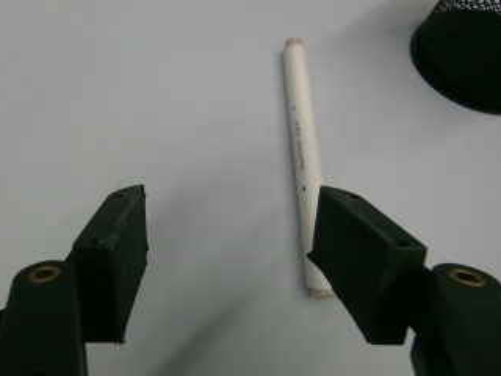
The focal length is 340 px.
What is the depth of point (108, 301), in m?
0.070
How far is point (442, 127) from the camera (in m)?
0.188
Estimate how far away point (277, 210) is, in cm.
16.7
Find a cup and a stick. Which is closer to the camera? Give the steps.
Cup: pixel (478, 54), depth ~ 20.4 cm
Stick: pixel (304, 148), depth ~ 17.1 cm
Comparison: 17.1 < 20.4
Answer: stick
